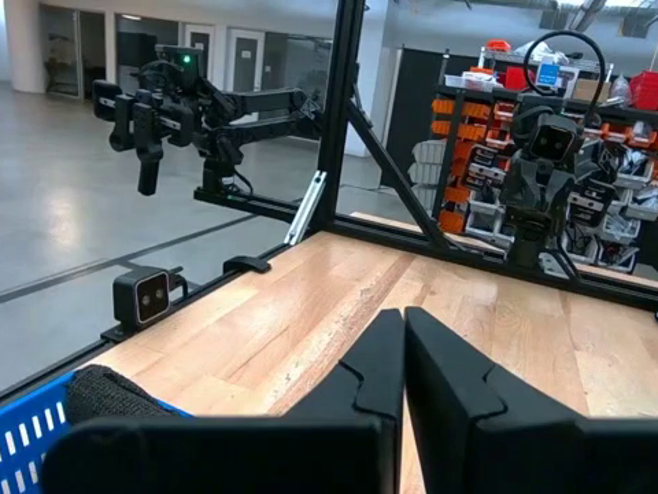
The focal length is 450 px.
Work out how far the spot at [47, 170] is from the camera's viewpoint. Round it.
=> About 418 cm
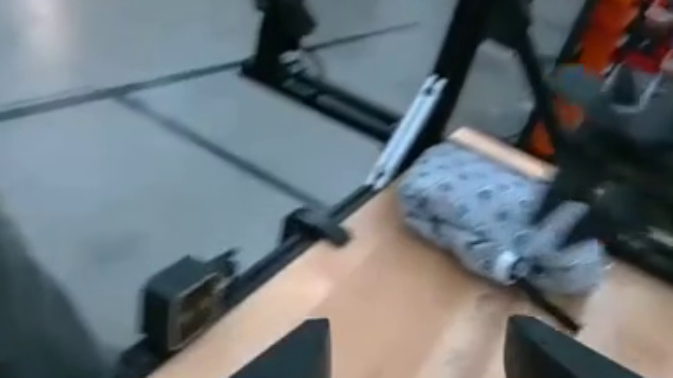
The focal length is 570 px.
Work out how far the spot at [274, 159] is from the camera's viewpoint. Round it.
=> About 246 cm
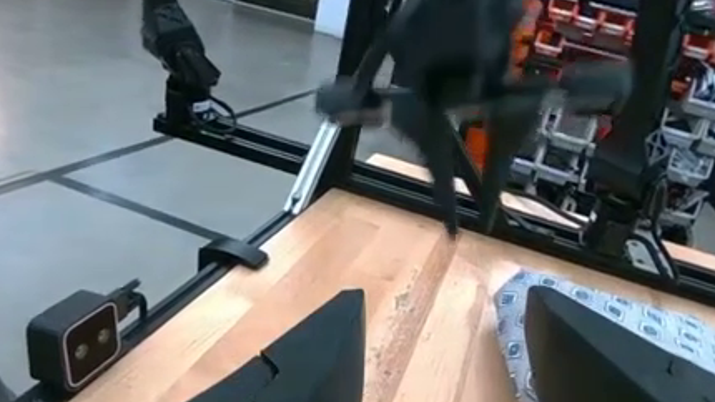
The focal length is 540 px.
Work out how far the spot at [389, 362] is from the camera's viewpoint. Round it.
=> About 42 cm
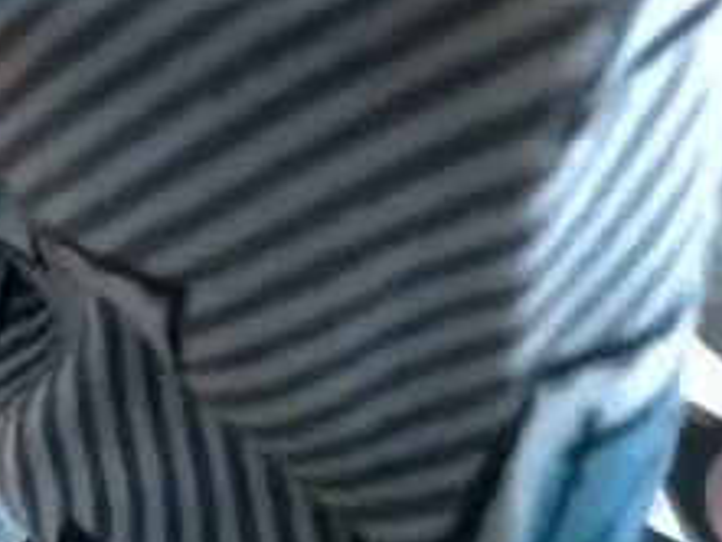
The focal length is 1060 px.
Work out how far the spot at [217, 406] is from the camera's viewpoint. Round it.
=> About 7 cm
